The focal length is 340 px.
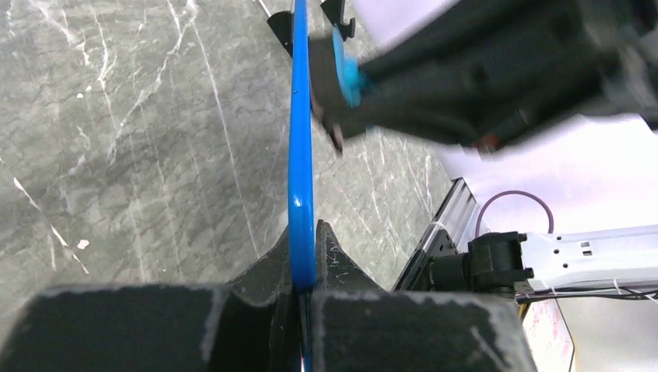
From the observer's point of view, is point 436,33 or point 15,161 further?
point 15,161

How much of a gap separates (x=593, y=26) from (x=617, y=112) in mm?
35

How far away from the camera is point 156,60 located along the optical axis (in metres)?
0.329

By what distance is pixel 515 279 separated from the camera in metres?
0.415

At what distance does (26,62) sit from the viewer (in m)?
0.254

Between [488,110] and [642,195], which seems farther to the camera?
[642,195]

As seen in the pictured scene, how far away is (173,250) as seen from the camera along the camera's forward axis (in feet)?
0.937

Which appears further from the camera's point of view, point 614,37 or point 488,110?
point 488,110

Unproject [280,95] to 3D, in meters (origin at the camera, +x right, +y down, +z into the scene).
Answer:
(-0.062, -0.117, 0.433)

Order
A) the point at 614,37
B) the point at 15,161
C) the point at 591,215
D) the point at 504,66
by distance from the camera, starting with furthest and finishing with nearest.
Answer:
the point at 591,215 > the point at 15,161 > the point at 504,66 > the point at 614,37

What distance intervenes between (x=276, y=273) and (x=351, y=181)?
39.7 centimetres

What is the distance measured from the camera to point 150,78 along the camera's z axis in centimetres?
31.8

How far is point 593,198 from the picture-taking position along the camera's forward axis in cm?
62.6

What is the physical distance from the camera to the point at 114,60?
300 millimetres

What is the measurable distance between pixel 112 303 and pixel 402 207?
0.538 metres

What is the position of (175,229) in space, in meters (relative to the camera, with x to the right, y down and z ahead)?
(-0.134, 0.038, 0.292)

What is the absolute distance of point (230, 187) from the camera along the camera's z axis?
0.342 metres

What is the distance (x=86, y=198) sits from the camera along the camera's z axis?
0.830ft

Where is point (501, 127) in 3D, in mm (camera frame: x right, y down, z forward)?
(80, -27, 156)

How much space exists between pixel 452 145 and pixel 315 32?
16.37 inches

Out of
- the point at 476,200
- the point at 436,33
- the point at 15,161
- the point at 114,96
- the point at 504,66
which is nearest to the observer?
the point at 504,66

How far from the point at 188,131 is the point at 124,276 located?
5.70 inches

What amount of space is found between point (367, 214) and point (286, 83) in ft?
0.695
